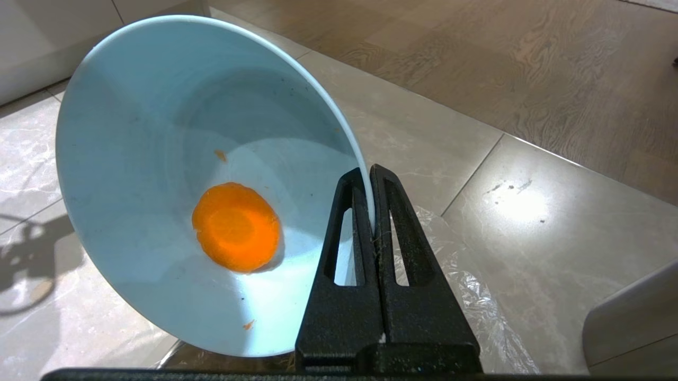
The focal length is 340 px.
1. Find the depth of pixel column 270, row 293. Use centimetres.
16.3
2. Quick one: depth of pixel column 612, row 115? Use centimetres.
94.6
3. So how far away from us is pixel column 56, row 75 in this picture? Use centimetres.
89.6
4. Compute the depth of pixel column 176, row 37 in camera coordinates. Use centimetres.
12.0
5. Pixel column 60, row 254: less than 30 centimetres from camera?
no
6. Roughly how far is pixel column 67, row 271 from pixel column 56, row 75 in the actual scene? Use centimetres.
61.4
